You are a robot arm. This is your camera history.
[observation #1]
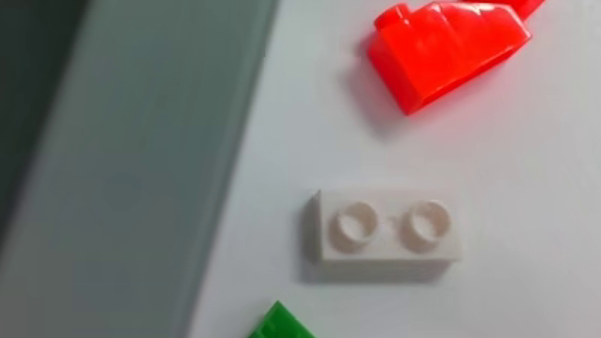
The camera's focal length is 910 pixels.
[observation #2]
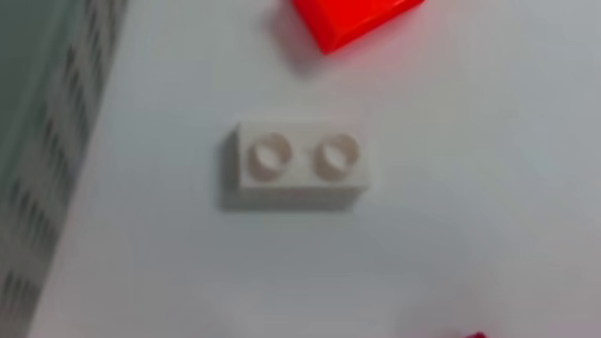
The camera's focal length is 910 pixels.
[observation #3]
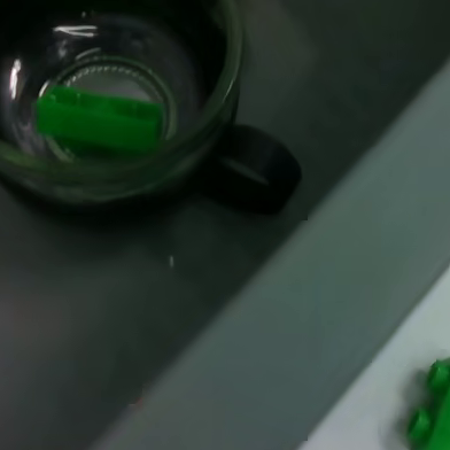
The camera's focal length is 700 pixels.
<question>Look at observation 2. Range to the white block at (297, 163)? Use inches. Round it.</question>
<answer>8</answer>
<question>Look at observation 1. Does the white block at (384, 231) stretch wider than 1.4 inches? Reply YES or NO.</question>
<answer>NO</answer>
